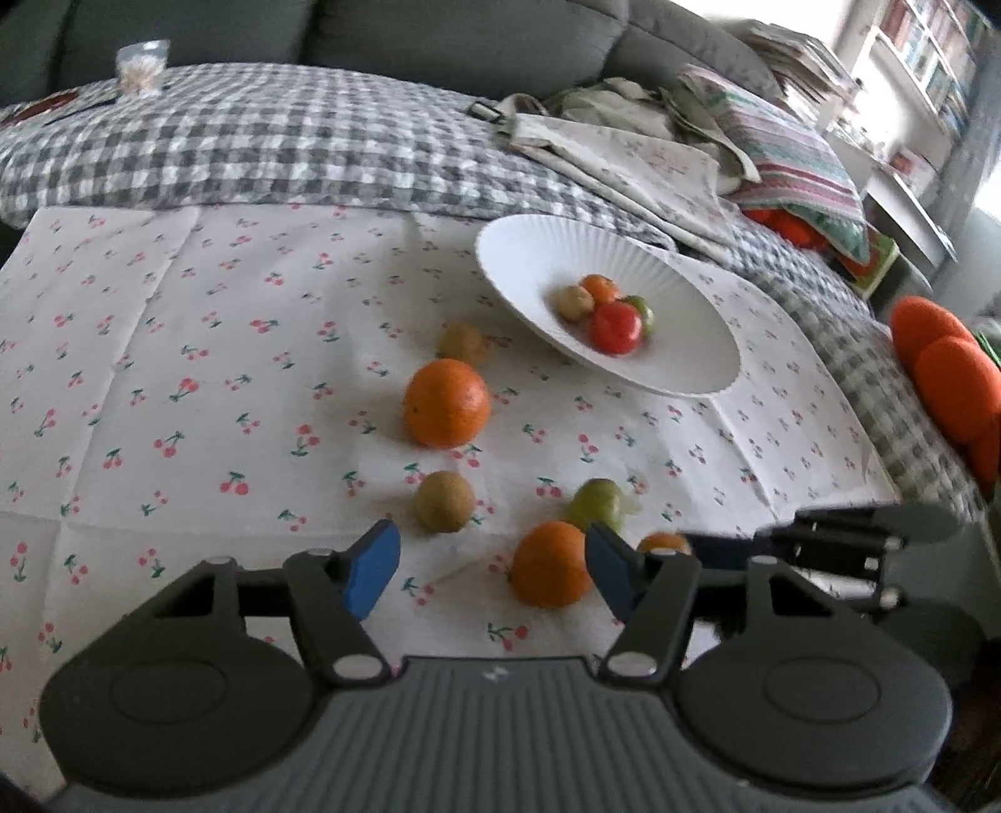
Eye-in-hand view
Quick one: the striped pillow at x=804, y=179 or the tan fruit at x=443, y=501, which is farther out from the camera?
striped pillow

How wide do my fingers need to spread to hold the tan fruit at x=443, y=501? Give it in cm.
2.5

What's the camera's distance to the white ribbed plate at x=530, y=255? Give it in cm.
34.7

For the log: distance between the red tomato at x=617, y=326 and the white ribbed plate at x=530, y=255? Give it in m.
0.094

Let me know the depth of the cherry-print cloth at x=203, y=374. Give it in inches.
8.5

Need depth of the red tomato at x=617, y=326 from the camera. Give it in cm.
30.8

